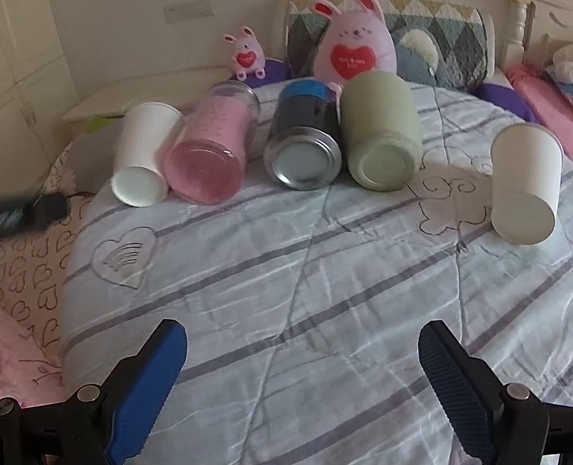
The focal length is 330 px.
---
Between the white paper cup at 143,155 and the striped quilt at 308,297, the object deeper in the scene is the white paper cup.
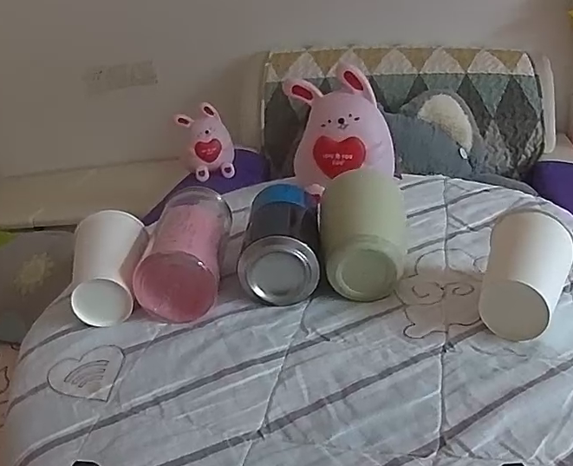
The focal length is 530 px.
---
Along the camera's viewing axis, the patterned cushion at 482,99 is 112.5 cm out.
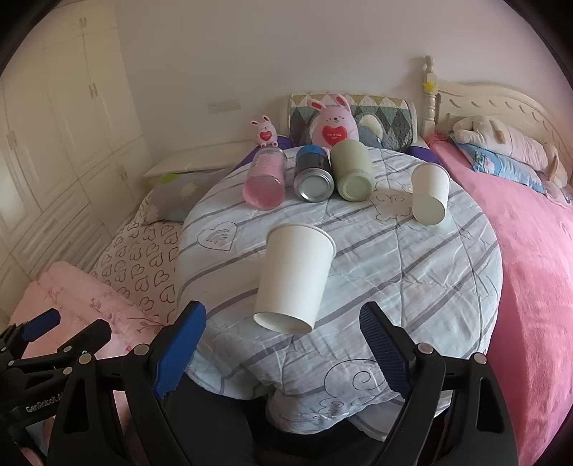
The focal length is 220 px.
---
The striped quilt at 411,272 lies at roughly 21.8 cm from the camera.
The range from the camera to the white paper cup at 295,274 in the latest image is 17.8 cm.
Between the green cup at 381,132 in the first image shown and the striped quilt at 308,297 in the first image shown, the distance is 13.3 cm.
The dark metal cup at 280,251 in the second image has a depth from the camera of 39.8 cm.
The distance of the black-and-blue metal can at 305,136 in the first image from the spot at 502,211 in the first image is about 15.7 cm.
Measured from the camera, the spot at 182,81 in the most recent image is 114.9 cm away.
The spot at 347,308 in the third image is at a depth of 20.2 cm.
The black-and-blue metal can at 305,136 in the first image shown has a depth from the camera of 24.6 cm.
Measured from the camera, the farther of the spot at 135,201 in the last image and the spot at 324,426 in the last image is the spot at 135,201 in the last image.
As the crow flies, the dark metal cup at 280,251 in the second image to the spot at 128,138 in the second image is 136.0 cm.
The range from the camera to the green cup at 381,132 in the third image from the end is 23.7 cm.
